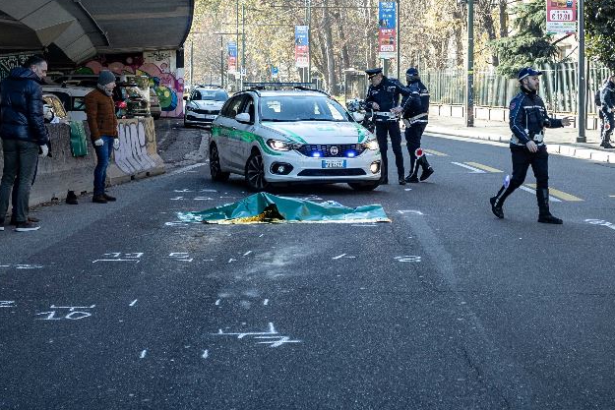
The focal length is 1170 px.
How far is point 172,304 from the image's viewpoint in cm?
841

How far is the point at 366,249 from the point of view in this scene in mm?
11219

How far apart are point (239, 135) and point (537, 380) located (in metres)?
12.3

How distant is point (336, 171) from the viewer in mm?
16642

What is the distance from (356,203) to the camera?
15.6 metres

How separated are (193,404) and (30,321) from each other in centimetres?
254

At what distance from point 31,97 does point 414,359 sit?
7.72 meters

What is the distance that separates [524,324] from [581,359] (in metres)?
0.97

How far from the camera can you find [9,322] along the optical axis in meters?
7.80

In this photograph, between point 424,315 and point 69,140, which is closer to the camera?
point 424,315

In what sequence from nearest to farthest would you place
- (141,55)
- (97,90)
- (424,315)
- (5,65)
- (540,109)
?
(424,315) → (540,109) → (97,90) → (5,65) → (141,55)

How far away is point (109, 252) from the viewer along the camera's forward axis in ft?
36.7

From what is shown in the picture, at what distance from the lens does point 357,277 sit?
9539mm

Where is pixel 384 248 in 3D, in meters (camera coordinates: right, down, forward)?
(0.74, 0.42, 11.26)

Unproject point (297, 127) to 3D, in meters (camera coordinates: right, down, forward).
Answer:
(-0.15, -1.15, 17.23)

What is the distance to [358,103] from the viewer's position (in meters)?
19.4

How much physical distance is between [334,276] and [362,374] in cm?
333

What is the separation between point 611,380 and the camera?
6.15 meters

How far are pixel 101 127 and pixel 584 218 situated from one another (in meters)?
6.86

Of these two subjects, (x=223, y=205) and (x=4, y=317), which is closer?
(x=4, y=317)

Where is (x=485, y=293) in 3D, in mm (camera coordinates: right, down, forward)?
(1331, 662, 8758)

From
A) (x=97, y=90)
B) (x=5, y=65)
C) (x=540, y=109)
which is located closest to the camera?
(x=540, y=109)

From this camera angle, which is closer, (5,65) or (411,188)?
(411,188)
